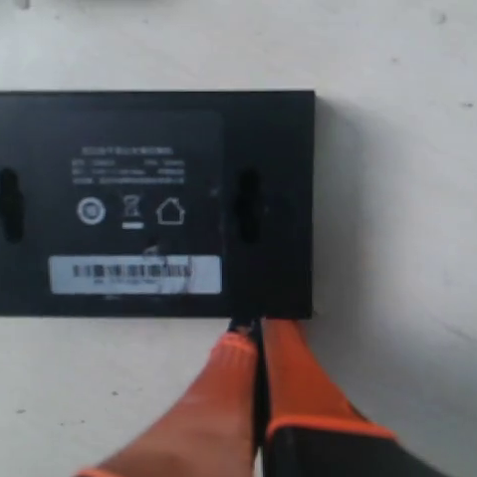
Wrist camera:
Operator: Can you tell how far the white barcode label near [134, 276] is from the camera? In inches, please.
Robot: 4 in
